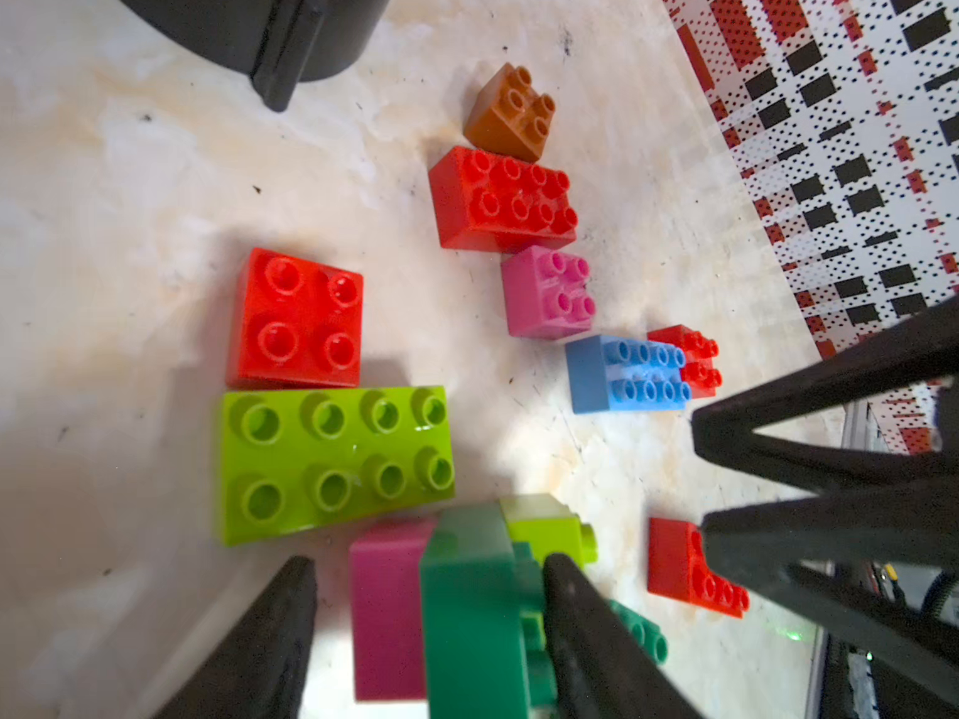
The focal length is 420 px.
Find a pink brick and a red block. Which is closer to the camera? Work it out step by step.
Pink brick: at (550, 306), depth ~ 16.7 cm
Red block: at (299, 304), depth ~ 11.2 cm
Compare the depths: 11.2 < 16.7
Closer: red block
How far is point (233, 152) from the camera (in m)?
0.131
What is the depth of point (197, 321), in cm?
11.5
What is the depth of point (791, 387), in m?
0.120
